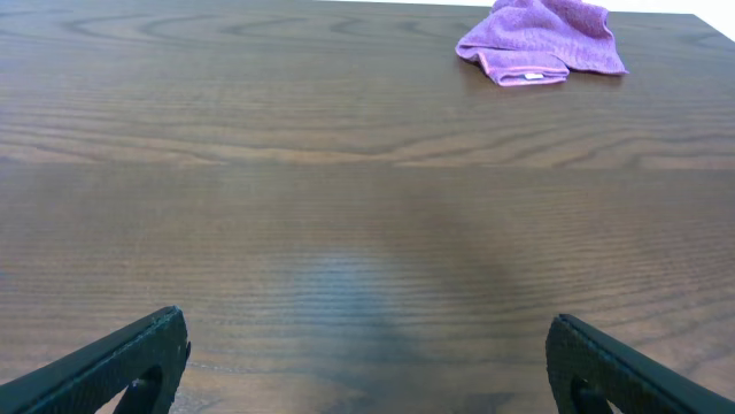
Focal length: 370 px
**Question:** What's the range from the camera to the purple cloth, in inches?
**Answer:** 16.9

